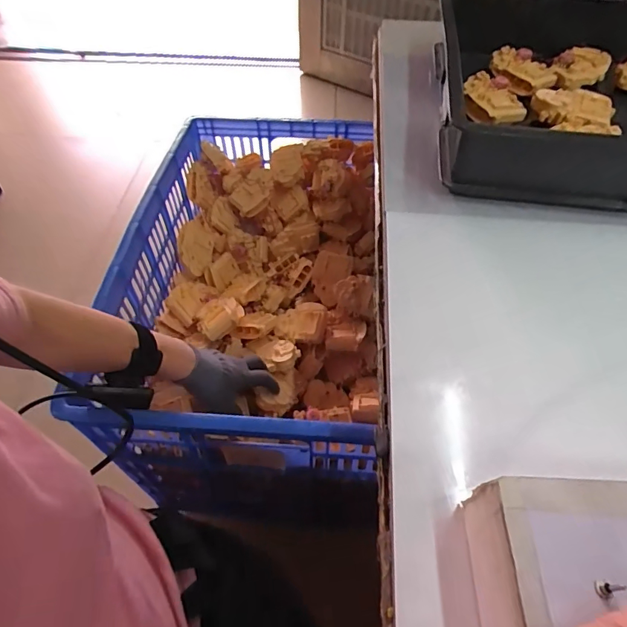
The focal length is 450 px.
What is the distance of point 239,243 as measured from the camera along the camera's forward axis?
2.683ft

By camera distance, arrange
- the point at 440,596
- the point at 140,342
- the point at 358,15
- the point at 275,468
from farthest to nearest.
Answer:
the point at 358,15 > the point at 275,468 > the point at 140,342 > the point at 440,596

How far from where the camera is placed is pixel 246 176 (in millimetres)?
858

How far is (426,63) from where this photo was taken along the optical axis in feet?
2.314

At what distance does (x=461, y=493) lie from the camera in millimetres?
324

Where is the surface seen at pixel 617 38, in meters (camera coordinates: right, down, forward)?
(0.527, -0.476, 0.775)

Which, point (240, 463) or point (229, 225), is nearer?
point (240, 463)

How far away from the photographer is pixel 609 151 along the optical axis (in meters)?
0.451

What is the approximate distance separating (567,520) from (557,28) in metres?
0.837

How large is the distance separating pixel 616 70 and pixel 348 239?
0.468 m

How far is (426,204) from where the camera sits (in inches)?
20.05

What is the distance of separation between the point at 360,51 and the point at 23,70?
163.4cm

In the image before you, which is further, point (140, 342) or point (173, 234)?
point (173, 234)

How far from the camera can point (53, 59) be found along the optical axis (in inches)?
87.00

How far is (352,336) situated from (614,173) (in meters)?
0.399

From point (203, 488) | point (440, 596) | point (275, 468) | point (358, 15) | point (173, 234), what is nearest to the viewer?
point (440, 596)

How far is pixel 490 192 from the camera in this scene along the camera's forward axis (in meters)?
0.512

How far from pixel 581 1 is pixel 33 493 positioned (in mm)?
958

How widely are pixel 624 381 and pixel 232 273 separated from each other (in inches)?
23.64

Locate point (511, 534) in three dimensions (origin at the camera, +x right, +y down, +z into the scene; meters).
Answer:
(0.110, 0.122, 0.248)

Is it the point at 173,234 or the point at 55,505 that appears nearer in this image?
the point at 55,505

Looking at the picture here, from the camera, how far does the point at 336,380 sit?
727 millimetres

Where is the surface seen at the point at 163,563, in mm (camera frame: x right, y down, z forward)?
(-128, 213, 382)
